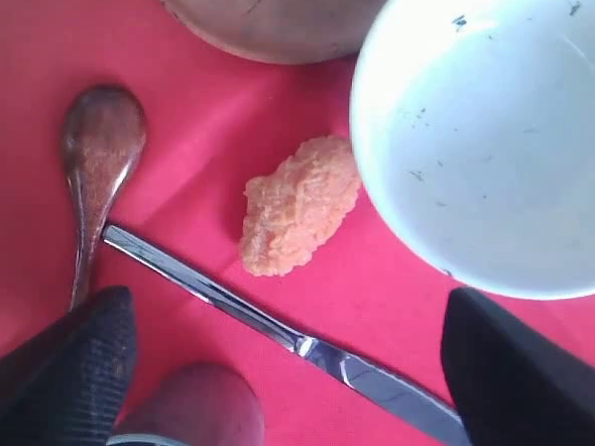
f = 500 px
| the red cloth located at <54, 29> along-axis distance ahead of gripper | 15 centimeters |
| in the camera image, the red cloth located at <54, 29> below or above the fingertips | above |
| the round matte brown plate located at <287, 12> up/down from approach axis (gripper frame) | up by 7 centimeters |
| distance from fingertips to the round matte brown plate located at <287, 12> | 15 centimeters |
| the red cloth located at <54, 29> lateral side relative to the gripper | left |
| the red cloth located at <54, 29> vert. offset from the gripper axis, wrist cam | up by 6 centimeters |
